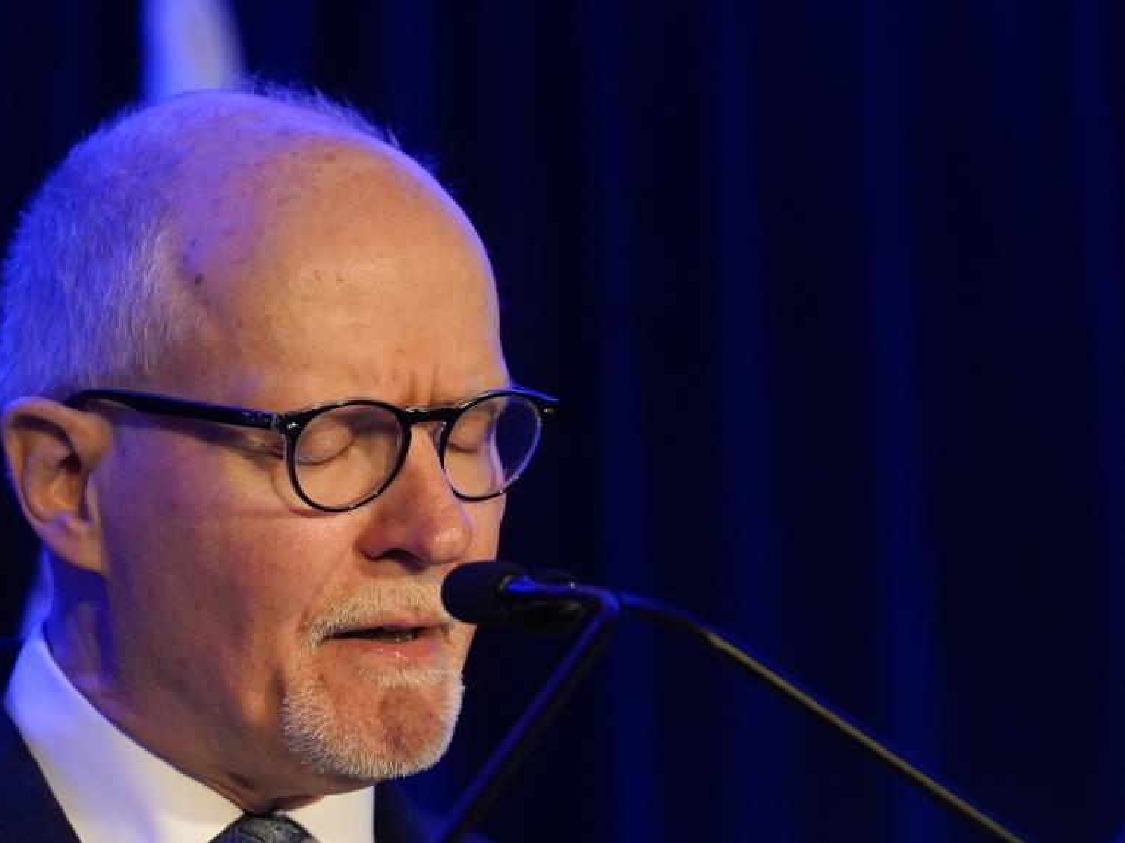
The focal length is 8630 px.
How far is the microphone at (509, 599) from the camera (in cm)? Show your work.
Edges: (440, 593), (598, 600)
Actual size parallel to the image plane: about 5.5 cm
Size in pixels = sqrt((598 - 440)^2 + (600 - 593)^2) = 158 px
Depth = focal length * actual size / size in pixels = 8630 * 5.5 / 158 = 300.4 cm
